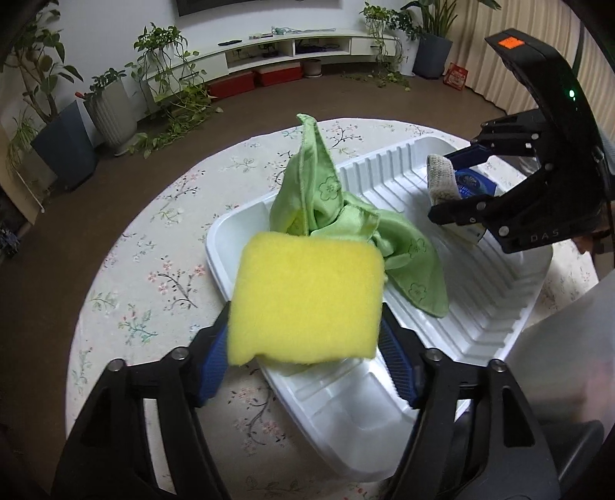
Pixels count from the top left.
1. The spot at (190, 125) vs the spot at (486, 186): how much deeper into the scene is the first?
99.4 cm
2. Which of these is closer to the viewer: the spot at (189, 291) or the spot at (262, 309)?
the spot at (262, 309)
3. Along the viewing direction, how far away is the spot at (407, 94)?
143.0 cm
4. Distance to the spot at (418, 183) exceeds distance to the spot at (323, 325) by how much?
12.4 cm
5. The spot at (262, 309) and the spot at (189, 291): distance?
9.6 cm
